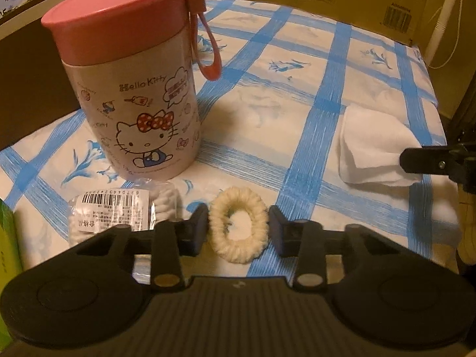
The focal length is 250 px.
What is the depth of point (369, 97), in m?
0.258
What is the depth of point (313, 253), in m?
0.074
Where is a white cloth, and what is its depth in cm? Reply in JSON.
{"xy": [373, 139], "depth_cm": 16.7}
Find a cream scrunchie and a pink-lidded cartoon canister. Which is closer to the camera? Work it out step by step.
Cream scrunchie: at (231, 199), depth ≈ 15.5 cm
Pink-lidded cartoon canister: at (126, 36), depth ≈ 9.8 cm
Compare the depths: 9.8 < 15.5
Closer to the camera: pink-lidded cartoon canister
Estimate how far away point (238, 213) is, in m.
0.159
